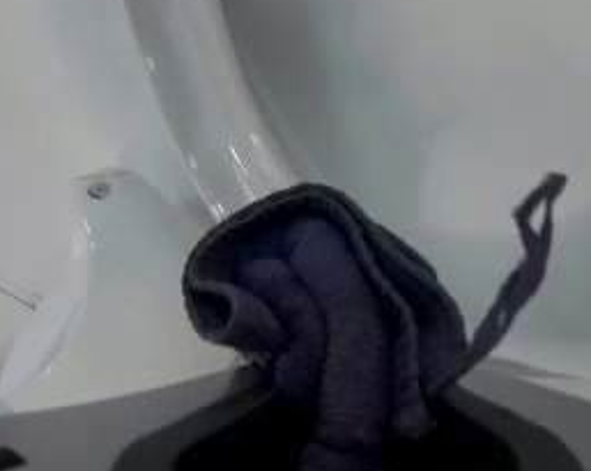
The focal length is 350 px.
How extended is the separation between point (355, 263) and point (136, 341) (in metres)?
0.801

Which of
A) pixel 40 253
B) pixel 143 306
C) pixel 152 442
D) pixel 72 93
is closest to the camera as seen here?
pixel 152 442

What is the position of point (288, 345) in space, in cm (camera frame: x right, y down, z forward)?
(-0.2, 2.9, 9.1)

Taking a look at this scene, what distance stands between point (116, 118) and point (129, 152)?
134mm

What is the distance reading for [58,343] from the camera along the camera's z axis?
2.226 feet

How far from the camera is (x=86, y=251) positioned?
718 mm

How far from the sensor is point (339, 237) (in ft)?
0.329

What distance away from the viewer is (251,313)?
0.303 ft

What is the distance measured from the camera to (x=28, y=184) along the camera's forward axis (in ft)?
3.904

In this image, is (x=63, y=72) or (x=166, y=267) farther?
(x=63, y=72)

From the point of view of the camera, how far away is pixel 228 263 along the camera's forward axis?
0.106 meters

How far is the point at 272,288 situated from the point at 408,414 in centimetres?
4.9

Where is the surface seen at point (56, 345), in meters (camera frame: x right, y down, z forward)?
(-0.507, 0.240, 0.677)

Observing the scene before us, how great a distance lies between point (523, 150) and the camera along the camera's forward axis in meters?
0.131

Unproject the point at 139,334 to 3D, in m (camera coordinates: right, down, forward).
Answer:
(-0.353, 0.225, 0.767)

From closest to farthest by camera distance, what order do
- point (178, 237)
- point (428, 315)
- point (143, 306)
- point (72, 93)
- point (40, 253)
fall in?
point (428, 315), point (143, 306), point (178, 237), point (72, 93), point (40, 253)

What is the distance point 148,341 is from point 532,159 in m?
0.836

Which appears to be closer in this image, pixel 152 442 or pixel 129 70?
pixel 152 442

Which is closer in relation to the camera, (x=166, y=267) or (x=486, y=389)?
(x=486, y=389)

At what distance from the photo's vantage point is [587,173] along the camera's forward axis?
0.115 m

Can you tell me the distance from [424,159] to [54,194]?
1.425m

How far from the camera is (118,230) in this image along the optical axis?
75.0cm
